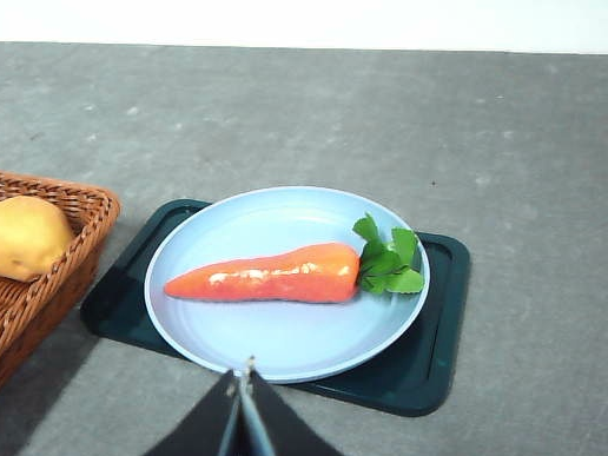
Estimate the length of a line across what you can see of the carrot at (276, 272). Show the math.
Actual size ≈ 11.7 cm
Edge pixels: (189, 272), (357, 272)
Size in pixels = 357 − 189 = 168 px
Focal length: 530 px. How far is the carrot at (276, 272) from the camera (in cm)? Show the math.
Depth = focal length × actual size ÷ size in pixels = 530 × 11.7 ÷ 168 = 36.9 cm
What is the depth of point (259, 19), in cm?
71.5
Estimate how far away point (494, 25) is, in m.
0.618
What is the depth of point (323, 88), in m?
0.625
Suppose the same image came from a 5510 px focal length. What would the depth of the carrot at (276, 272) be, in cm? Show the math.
Depth = focal length × actual size ÷ size in pixels = 5510 × 11.7 ÷ 168 = 383.7 cm
